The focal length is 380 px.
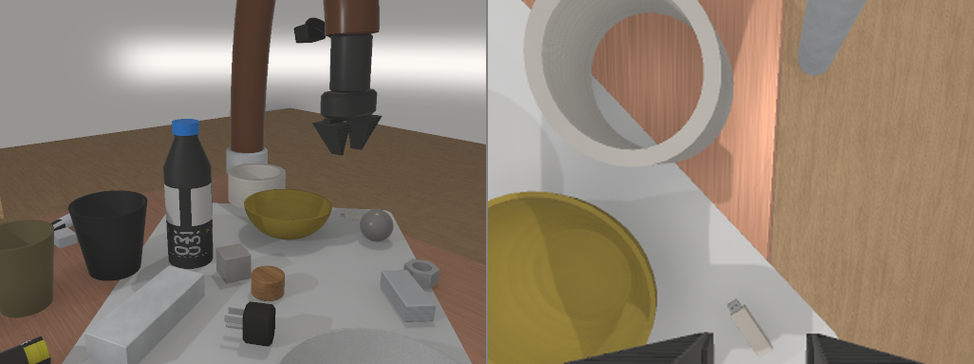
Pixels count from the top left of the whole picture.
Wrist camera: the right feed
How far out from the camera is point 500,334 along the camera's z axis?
9.73 inches

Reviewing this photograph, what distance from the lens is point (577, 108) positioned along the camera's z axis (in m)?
0.23

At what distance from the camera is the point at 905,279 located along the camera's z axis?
105.6cm

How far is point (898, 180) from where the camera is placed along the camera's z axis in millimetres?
1041

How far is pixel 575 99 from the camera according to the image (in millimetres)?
231

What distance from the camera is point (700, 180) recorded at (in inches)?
9.89
